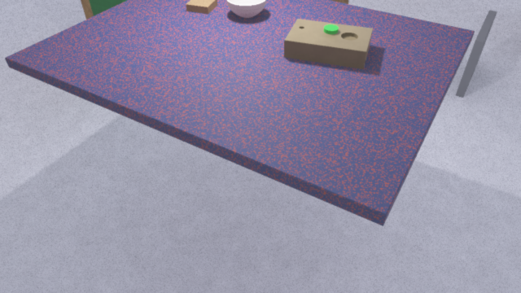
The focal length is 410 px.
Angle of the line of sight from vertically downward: 49°
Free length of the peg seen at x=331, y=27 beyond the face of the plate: 1.0 centimetres
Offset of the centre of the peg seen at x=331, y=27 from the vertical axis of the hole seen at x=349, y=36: 5.1 centimetres
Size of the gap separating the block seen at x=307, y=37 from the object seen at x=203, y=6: 28.9 centimetres
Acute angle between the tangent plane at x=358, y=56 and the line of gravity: 0°
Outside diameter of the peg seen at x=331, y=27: 3.6 centimetres
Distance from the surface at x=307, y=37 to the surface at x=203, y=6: 38.1 centimetres
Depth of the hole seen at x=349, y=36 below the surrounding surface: 1.0 centimetres
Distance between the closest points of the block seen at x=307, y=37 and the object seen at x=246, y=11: 13.4 centimetres
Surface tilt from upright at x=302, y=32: 89°
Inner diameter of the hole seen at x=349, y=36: 4.2 centimetres
